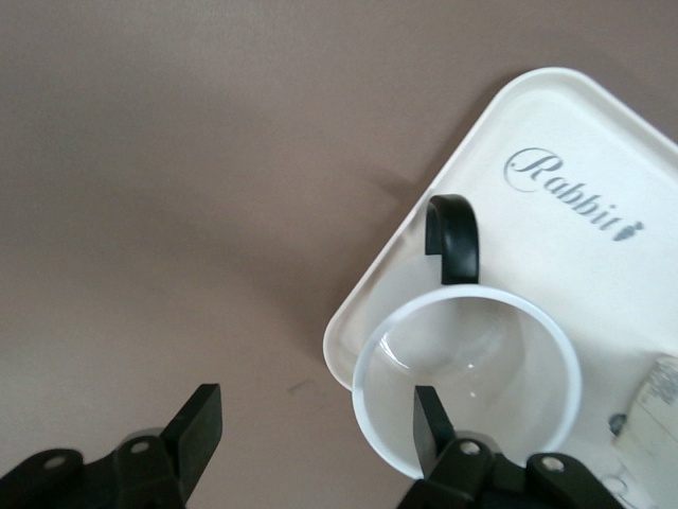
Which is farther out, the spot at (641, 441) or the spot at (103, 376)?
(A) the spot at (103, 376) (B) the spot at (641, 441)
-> (A) the spot at (103, 376)
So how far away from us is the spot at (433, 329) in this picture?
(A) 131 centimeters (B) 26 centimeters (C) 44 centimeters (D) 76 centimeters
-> (B) 26 centimeters
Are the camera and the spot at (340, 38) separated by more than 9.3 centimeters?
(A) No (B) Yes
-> (B) Yes
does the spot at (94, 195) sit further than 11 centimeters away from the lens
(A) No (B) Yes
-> (B) Yes
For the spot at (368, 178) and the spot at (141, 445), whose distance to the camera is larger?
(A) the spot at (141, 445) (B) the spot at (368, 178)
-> (B) the spot at (368, 178)
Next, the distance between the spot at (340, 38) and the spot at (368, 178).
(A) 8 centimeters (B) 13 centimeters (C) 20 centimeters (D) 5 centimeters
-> (A) 8 centimeters
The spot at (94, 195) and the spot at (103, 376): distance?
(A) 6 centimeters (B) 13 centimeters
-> (B) 13 centimeters
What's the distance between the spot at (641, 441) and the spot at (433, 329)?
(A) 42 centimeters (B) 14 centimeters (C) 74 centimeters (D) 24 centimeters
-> (B) 14 centimeters
